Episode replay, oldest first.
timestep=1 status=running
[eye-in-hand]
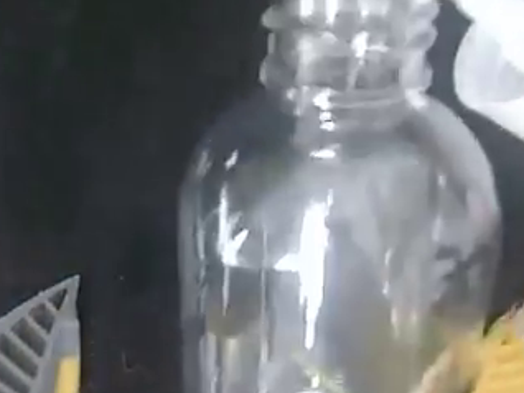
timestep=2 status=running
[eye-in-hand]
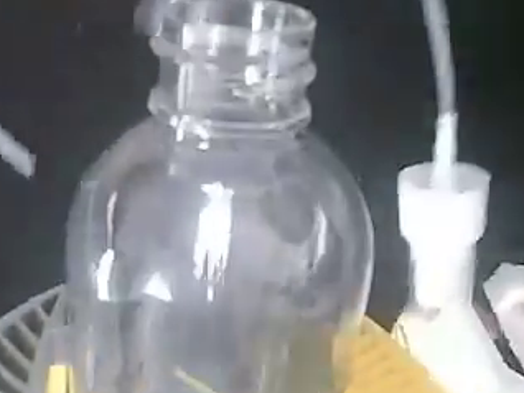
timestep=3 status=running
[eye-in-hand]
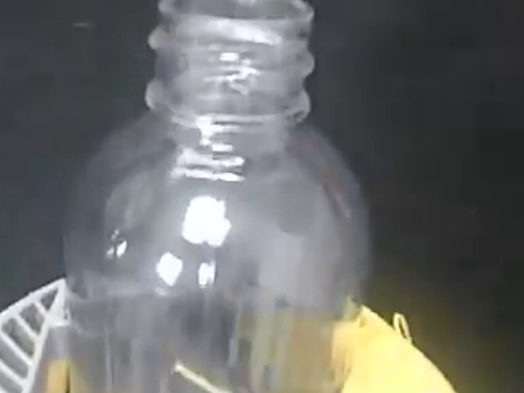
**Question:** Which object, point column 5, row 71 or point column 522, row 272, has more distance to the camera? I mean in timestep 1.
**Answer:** point column 522, row 272

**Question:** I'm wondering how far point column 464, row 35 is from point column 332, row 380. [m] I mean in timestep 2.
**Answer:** Best guess: 0.134 metres.

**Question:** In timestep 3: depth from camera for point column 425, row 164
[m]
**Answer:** 0.185 metres from the camera.

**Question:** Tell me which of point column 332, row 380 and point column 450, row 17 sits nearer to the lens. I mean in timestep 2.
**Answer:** The nearer one is point column 332, row 380.

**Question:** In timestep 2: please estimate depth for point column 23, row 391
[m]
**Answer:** 0.102 metres.

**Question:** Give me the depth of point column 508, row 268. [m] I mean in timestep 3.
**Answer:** The depth is 0.190 metres.

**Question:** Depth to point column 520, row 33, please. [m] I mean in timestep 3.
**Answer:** Looks like 0.181 metres.

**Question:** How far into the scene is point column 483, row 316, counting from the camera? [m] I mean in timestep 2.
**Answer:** Point column 483, row 316 sits about 0.239 metres away.

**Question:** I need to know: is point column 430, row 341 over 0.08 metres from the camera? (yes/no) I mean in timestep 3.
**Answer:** yes

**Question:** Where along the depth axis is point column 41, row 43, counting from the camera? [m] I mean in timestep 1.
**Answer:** 0.115 metres.

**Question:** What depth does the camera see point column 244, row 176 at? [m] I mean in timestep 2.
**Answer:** Point column 244, row 176 sits about 0.103 metres away.

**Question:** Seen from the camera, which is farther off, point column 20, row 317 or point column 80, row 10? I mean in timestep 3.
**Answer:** point column 80, row 10

